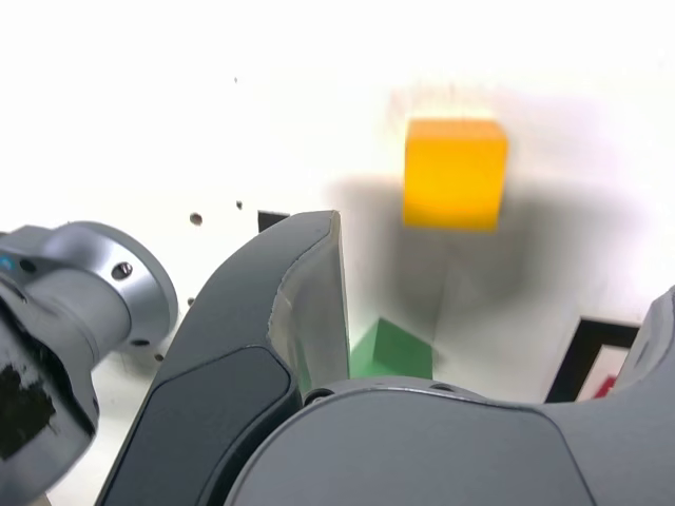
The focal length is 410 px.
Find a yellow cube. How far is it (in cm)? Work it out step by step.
Position in the image: (456, 157)
Edges: (405, 171), (503, 176)
Size in pixels = √((503 - 405)² + (176 - 171)²) = 98 px
Physical size ≈ 3.9 cm
Distance = focal length × physical size / size in pixels = 410 × 3.9 / 98 = 16.3 cm
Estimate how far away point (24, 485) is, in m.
0.206
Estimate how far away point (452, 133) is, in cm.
17.3
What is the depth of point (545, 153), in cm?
19.6
